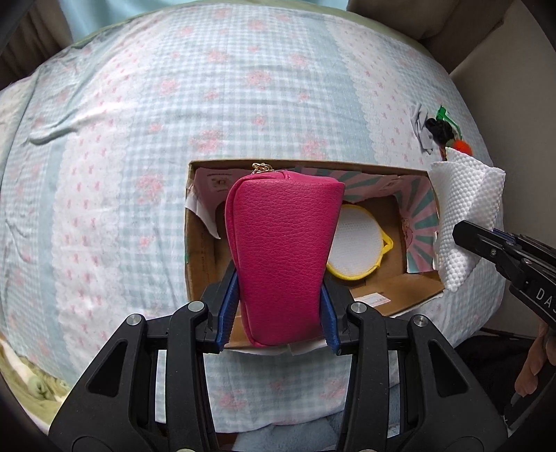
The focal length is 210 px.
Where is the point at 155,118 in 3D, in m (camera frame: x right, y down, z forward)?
(-0.206, -0.157, 0.292)

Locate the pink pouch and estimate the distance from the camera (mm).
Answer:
(283,250), 98 mm

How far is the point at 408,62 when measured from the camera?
0.444 meters

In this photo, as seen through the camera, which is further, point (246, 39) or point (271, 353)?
point (246, 39)

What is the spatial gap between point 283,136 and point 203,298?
289 mm

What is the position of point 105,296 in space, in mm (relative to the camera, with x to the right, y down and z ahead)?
(-263, 127, 226)

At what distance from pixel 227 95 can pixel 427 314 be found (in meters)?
0.538

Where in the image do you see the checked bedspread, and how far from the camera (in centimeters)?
(138, 138), 28.1 centimeters

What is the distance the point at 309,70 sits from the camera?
1.175ft

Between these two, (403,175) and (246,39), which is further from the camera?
(246,39)

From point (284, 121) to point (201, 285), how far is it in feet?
0.890

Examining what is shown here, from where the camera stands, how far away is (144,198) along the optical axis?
0.268m

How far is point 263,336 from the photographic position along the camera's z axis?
104 mm

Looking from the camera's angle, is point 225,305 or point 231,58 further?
point 231,58

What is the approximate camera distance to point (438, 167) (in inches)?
6.17

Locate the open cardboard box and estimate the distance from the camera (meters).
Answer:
[197,253], 0.193 meters

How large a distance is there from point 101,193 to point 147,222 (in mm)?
107

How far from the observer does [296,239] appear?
9.8 centimetres

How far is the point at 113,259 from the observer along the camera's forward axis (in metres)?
0.241

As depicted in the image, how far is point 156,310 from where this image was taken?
9.38 inches
